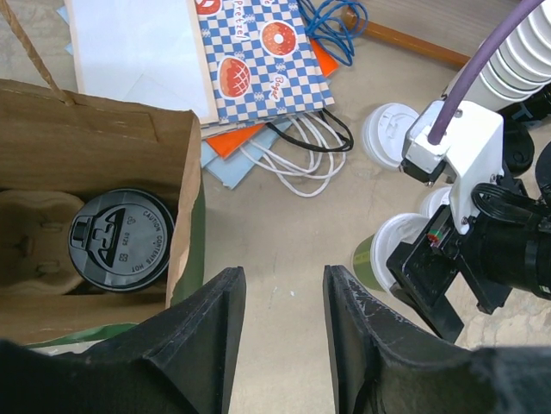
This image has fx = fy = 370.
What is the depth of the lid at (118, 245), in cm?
29.8
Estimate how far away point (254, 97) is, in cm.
44.5
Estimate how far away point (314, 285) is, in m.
0.457
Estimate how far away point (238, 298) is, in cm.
13.3
